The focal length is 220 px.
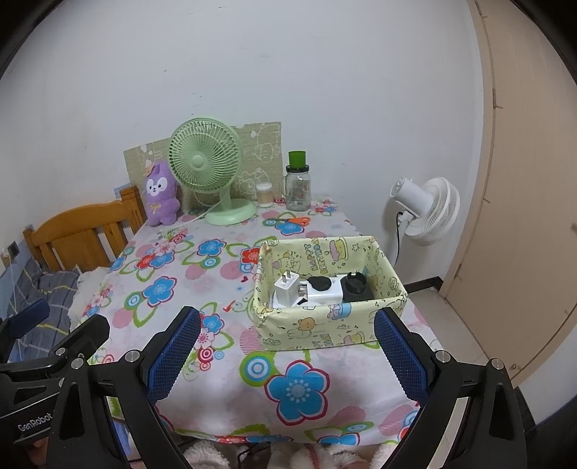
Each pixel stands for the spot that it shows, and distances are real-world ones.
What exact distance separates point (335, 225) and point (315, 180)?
0.27m

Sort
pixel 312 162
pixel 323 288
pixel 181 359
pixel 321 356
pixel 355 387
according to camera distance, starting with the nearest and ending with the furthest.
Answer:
pixel 181 359 < pixel 355 387 < pixel 321 356 < pixel 323 288 < pixel 312 162

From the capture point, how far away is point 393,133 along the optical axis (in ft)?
2.39

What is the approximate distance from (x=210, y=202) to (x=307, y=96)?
519 millimetres

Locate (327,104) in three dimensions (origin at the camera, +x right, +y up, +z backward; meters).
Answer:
(0.142, 0.498, -0.649)

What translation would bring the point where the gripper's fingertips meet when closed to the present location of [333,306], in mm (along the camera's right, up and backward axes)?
(52, -32, -116)

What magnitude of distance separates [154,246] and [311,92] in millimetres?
707

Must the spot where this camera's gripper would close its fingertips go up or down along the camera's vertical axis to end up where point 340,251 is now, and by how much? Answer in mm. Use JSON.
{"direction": "up", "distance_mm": 29}

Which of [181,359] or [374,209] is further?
[374,209]

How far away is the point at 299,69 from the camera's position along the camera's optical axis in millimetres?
569

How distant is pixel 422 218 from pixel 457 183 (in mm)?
474

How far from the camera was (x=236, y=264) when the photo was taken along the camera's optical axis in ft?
1.59

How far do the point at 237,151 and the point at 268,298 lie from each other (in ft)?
1.25

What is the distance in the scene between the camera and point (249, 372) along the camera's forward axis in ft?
0.89

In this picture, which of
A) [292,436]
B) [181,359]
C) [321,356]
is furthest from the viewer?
[321,356]

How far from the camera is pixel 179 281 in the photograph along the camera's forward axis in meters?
0.44

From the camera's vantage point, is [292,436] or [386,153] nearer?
[292,436]

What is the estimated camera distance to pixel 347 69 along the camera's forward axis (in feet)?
1.90

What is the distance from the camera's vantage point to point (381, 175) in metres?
0.82

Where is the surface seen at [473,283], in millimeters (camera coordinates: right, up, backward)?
(1084, -208, -942)

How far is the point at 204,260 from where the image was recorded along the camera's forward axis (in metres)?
0.50

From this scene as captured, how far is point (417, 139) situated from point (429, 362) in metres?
0.98

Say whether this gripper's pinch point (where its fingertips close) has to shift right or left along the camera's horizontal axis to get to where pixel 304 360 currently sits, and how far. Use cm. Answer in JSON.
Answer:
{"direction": "right", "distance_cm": 2.5}

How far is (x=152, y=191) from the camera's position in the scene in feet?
2.08

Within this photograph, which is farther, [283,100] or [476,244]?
[476,244]

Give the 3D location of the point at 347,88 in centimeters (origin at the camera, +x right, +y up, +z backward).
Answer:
(21.6, 56.2, -62.1)

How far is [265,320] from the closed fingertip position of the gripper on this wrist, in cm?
12.9
